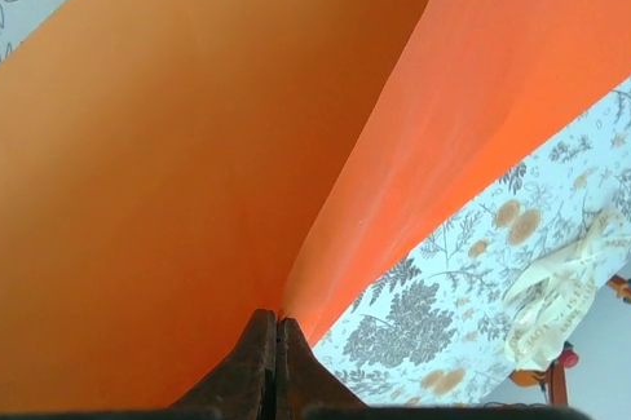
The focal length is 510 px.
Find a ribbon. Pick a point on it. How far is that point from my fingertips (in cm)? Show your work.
Where the fingertips would meet: pixel (276, 323), depth ≈ 14.9 cm
Ribbon: pixel (559, 281), depth ≈ 57.6 cm
Forward = object depth − fingertip depth = 57.6 − 14.9 = 42.7 cm
Right of the fingertips ≈ 32.8 cm
Down from the fingertips ≈ 0.6 cm
Total distance = √(forward² + right² + down²) = √(42.7² + 32.8² + 0.6²) = 53.8 cm
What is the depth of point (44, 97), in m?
0.221
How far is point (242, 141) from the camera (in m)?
0.266
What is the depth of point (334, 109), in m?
0.276
